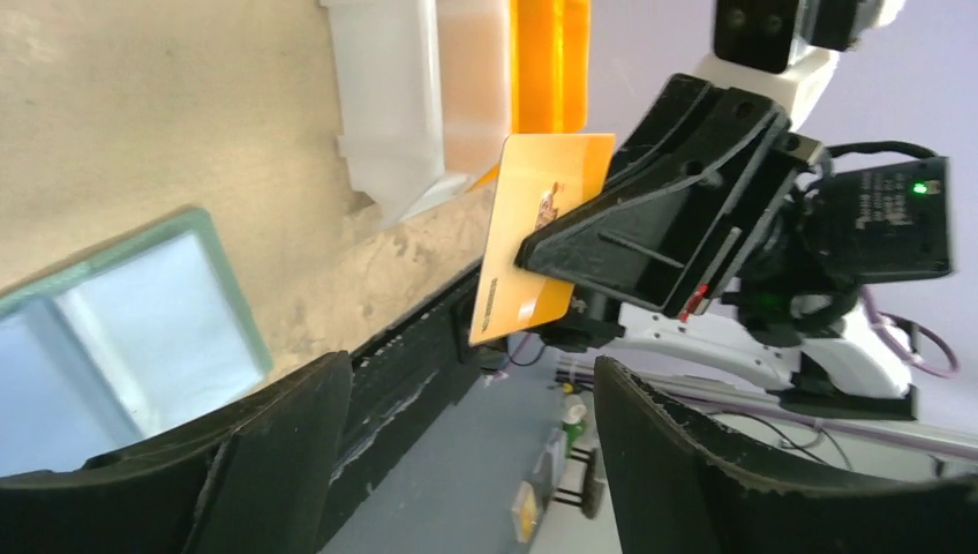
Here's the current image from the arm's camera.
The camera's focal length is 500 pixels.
the tan-orange credit card L-R distance from jaws = 2.9 cm right
the tan-orange credit card depth from viewpoint = 17.9 cm
